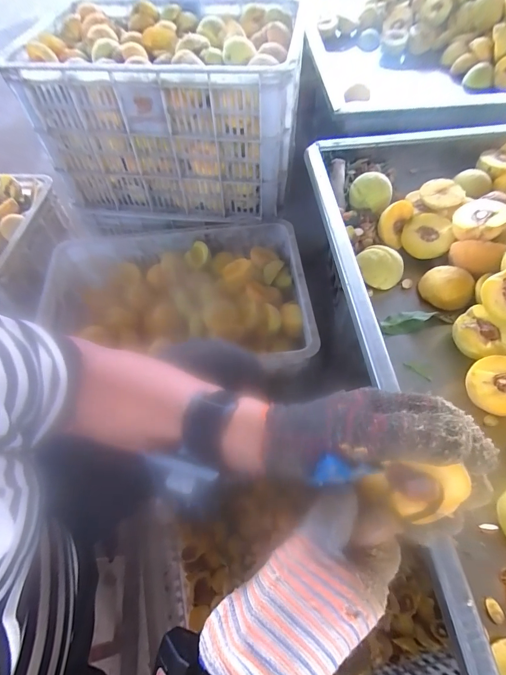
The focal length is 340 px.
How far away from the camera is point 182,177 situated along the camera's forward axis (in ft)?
2.487

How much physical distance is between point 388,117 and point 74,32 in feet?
2.261

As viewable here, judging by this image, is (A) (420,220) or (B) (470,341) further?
(A) (420,220)

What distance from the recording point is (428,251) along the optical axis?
508mm

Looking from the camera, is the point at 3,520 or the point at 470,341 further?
the point at 470,341

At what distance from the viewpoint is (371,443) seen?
19.1 cm

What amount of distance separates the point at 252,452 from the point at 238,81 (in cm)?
62.8

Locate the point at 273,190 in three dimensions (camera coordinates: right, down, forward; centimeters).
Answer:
(4.5, -31.4, 76.6)

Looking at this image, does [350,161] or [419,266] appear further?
[350,161]

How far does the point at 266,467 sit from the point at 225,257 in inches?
25.01

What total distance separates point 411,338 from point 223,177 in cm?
52.5

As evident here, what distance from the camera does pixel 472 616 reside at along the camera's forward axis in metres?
0.236

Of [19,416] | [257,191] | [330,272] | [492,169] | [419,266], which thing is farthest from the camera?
[330,272]

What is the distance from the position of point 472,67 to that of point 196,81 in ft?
2.293

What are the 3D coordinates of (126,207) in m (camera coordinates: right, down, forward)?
(-0.311, -0.311, 0.850)

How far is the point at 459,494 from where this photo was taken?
19.6 cm

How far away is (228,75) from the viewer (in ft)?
1.954

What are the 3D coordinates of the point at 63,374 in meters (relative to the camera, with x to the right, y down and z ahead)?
(-0.151, 0.031, 0.263)

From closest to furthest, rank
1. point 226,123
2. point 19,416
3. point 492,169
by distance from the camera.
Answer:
1. point 19,416
2. point 492,169
3. point 226,123

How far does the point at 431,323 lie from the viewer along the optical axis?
1.527 ft

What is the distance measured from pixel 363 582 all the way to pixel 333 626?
2.8 cm

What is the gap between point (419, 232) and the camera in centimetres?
51.7

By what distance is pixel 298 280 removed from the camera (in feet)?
2.347
